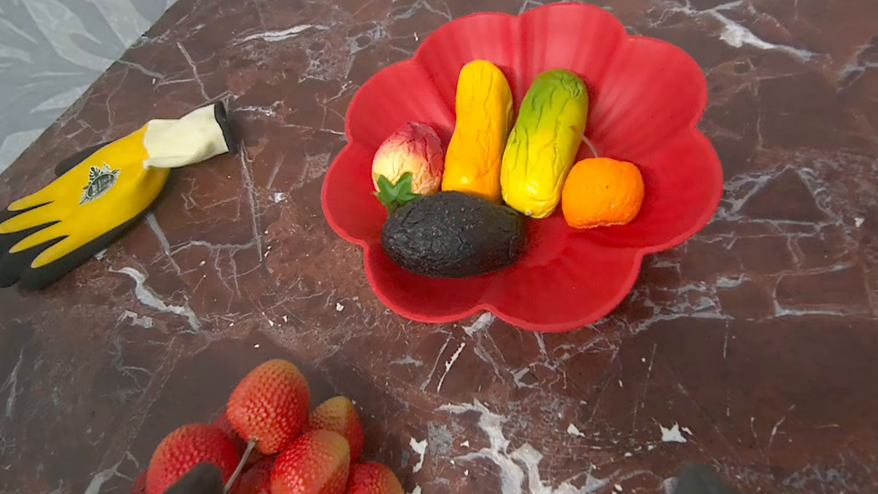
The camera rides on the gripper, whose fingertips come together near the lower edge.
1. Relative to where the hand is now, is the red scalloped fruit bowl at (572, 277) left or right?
right
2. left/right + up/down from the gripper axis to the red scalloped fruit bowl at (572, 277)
right: 8.1 centimeters / down: 6.8 centimeters
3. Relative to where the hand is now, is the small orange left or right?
right
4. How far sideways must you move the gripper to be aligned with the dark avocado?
right: 0.6 centimeters
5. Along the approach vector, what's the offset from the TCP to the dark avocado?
17.5 centimeters
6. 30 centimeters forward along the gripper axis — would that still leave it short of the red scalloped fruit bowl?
no
